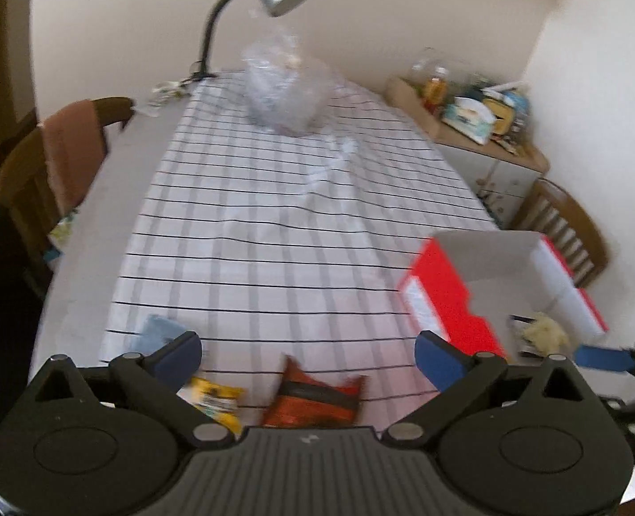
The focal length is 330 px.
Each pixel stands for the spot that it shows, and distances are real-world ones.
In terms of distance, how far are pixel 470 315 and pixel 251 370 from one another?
0.241 m

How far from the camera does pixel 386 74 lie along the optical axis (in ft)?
3.391

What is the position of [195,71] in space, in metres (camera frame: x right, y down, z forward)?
(-0.342, -0.524, 0.786)

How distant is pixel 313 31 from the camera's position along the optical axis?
2.880 ft

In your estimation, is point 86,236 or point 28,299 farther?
point 28,299

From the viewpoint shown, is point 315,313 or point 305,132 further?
point 305,132

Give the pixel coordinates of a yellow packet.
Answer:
[217, 397]

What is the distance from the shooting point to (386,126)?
859mm

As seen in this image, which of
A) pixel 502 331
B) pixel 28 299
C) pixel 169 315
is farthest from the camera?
pixel 28 299

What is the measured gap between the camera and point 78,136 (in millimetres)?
588

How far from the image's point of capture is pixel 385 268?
48.4cm

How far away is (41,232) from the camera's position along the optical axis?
0.564 metres

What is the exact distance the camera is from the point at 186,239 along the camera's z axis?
1.417 ft

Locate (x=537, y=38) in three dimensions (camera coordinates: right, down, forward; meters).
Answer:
(0.947, -0.930, 0.945)

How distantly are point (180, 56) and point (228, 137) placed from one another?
47.5 centimetres

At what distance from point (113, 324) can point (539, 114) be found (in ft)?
5.010

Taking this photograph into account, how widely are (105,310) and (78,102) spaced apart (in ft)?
1.880

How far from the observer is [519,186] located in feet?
3.525
